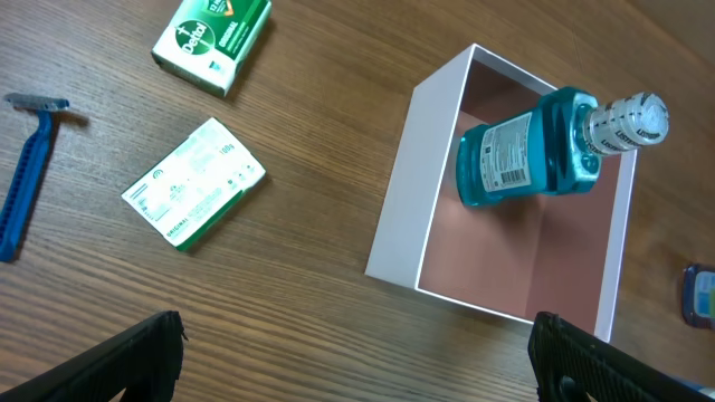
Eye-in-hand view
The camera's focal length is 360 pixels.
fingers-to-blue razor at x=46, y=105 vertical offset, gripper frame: 2.5cm up
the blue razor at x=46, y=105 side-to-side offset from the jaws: 20.8cm left
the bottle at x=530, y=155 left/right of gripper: right
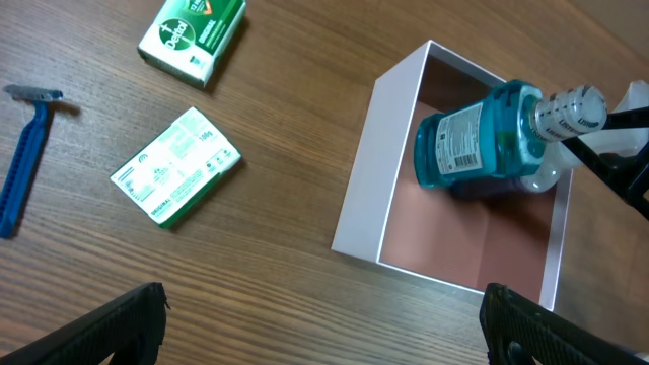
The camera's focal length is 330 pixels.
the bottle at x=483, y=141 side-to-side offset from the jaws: 13.1cm right
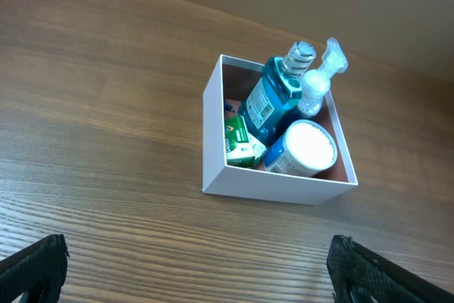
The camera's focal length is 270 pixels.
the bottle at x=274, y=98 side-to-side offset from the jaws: 10.4cm right
